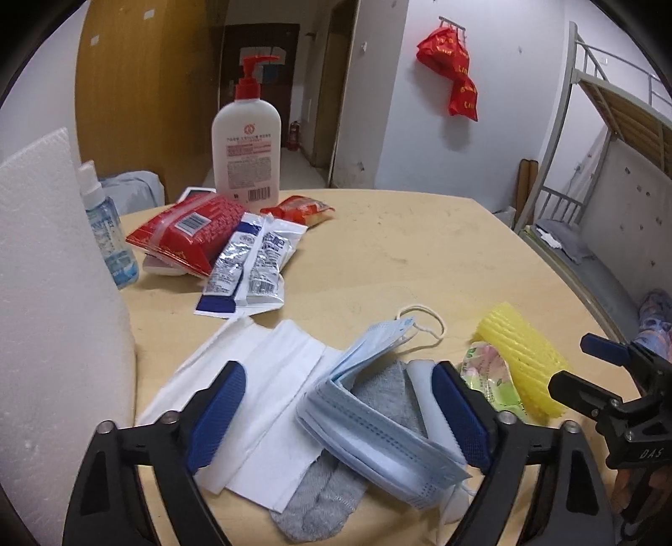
Prompt: Is the point at <535, 339> nearer to the point the photo was taken from than the point at <428, 413>?
Response: nope

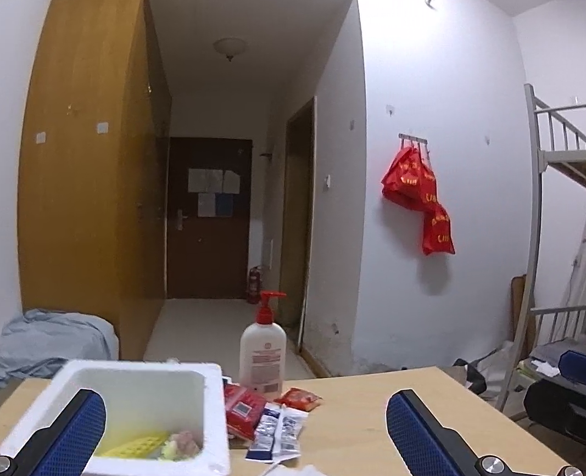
Prompt: Is the point at <330, 164> nearer to the point the photo was taken from than the point at <72, 138>?
Response: nope

